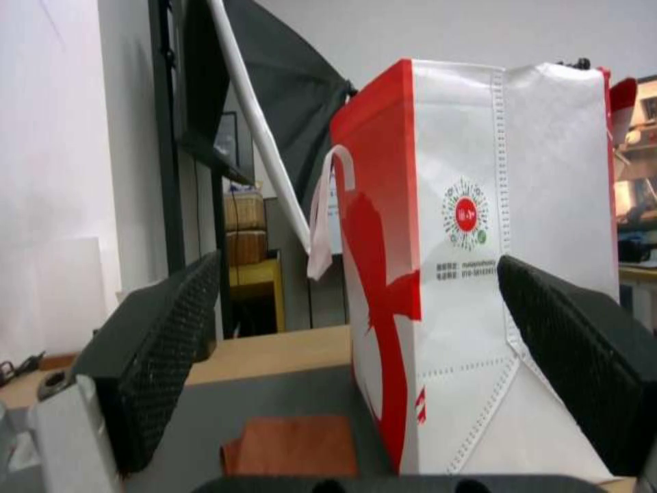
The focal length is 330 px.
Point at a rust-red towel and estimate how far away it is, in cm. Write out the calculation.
Pixel: (293, 445)
Edges: (223, 445), (354, 445)
Apparent span = 354 − 223 = 131 px
True span ≈ 15.1 cm
Depth = focal length × true span ÷ apparent span = 330 × 15.1 ÷ 131 = 38.0 cm
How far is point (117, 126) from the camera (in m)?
0.898
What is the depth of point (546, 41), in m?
2.651
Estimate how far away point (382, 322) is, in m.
0.312
